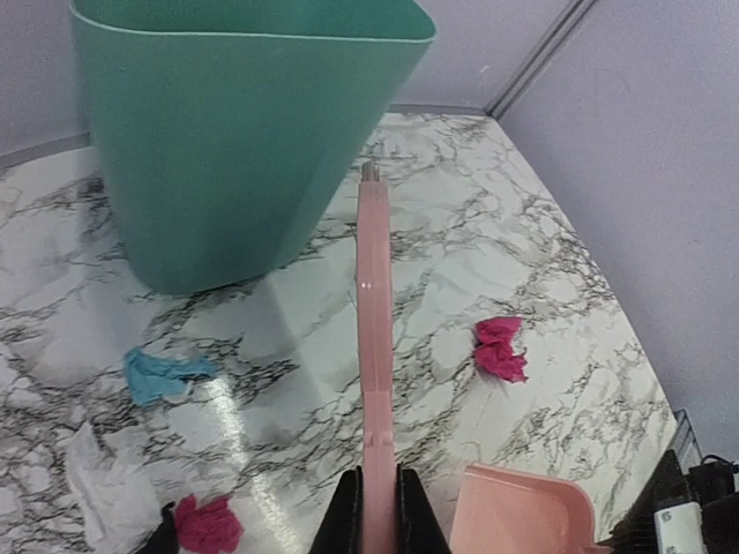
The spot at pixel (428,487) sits 331 mm from the camera.
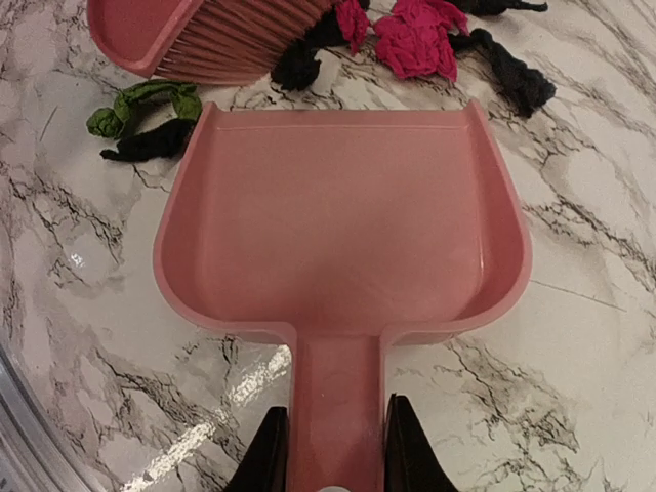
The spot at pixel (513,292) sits 102 mm from the camera.
